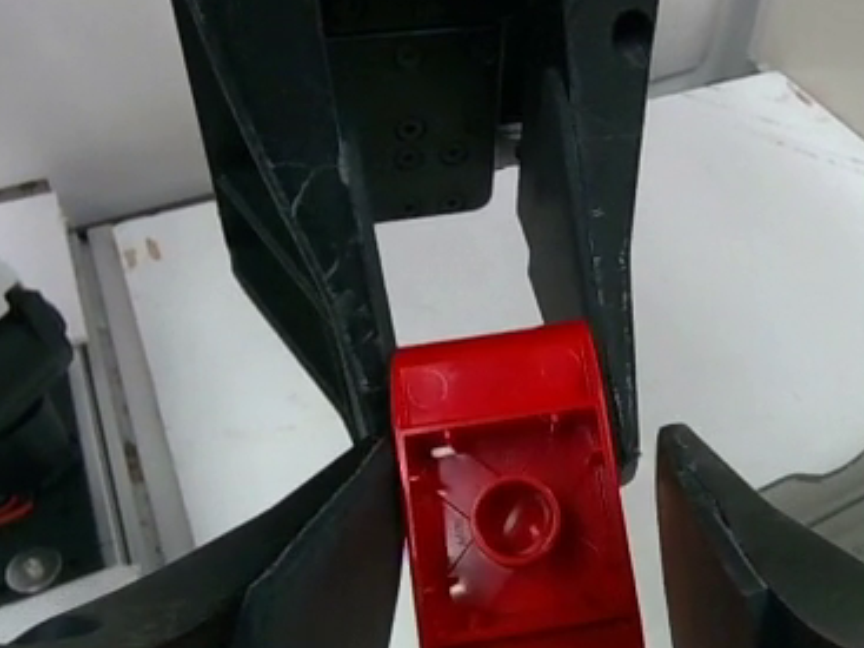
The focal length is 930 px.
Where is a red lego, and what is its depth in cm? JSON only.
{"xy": [530, 632], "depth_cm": 13.5}
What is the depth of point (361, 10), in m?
0.176
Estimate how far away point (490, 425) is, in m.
0.140
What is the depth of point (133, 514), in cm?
59.1
